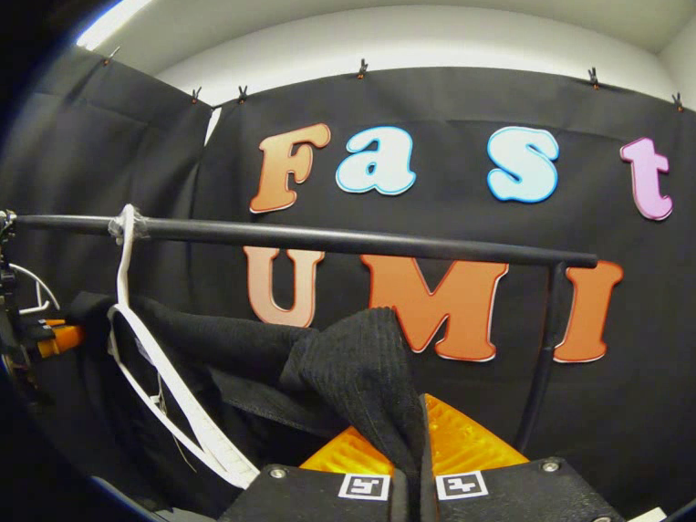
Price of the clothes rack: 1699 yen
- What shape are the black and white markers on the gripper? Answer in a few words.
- roughly square
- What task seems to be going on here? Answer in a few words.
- handling clothing on a hanger
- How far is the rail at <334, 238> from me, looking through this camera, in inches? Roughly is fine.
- Roughly 9 inches
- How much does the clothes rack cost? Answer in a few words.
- 1699 yen
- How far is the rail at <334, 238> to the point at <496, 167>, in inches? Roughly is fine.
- Roughly 24 inches
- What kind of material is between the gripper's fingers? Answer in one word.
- Fabric
